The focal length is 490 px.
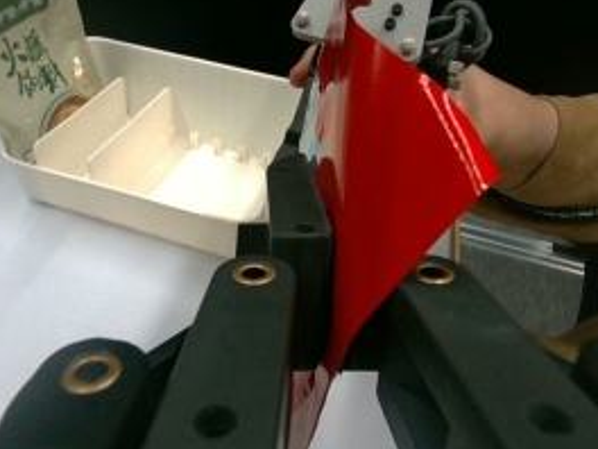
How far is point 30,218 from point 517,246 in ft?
4.444

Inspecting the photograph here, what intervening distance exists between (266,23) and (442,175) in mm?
857

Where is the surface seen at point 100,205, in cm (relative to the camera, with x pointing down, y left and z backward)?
(-1.5, 15.6, -37.9)

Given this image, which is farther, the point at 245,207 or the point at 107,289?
the point at 245,207

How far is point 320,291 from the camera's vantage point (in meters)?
0.089

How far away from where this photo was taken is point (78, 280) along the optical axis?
36.0 centimetres

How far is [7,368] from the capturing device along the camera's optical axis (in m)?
0.304

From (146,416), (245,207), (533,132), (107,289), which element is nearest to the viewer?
(146,416)

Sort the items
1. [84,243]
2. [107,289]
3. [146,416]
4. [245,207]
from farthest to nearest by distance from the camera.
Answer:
[245,207], [84,243], [107,289], [146,416]

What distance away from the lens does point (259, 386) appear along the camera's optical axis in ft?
0.187

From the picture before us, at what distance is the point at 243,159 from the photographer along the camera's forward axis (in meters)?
0.473

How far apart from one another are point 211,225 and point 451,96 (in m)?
0.187

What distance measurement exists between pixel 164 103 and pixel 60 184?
0.124m

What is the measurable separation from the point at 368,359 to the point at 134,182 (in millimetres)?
383

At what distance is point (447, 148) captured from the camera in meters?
0.069

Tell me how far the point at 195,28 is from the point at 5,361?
72.6cm

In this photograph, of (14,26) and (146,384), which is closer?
(146,384)

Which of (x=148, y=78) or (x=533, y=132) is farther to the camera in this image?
(x=148, y=78)

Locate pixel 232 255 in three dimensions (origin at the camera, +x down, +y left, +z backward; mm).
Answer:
(24, 52, -380)

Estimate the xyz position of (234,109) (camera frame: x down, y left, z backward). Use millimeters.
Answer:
(-105, 59, -447)

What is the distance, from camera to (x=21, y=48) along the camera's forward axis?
0.376 metres

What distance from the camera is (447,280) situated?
0.080 metres

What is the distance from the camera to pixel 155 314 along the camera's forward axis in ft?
1.134
